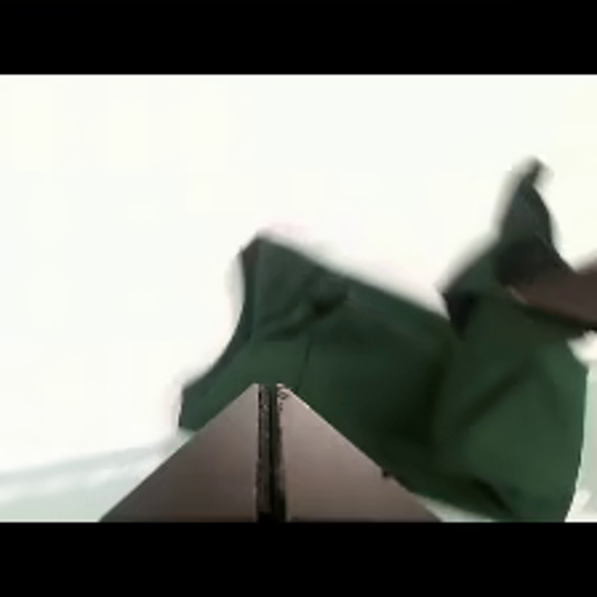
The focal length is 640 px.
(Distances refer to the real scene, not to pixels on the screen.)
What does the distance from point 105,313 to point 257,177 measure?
0.627ft

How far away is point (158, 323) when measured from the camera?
21.25 inches

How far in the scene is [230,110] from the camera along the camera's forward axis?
0.603 m

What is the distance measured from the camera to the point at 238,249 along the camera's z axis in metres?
0.578

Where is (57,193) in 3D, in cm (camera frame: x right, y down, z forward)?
(-18.9, -9.9, 54.8)

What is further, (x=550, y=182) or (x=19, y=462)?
(x=550, y=182)

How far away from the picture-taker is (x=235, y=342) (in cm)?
54.1

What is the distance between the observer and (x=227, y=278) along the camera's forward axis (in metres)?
0.567

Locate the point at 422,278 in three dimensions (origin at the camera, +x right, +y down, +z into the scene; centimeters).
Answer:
(13.8, -2.9, 61.2)

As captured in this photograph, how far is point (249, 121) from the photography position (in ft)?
1.989

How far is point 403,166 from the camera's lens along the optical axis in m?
0.648

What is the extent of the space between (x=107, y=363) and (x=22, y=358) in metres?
0.065

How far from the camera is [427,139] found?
25.66 inches

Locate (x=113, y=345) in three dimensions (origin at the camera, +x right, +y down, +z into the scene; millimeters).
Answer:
(-135, 30, 525)

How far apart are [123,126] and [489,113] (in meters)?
0.381

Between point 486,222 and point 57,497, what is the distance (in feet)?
1.551

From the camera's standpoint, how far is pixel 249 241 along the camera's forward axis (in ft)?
1.898

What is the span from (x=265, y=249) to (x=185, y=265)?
71 mm

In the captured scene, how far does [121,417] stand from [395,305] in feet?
0.840
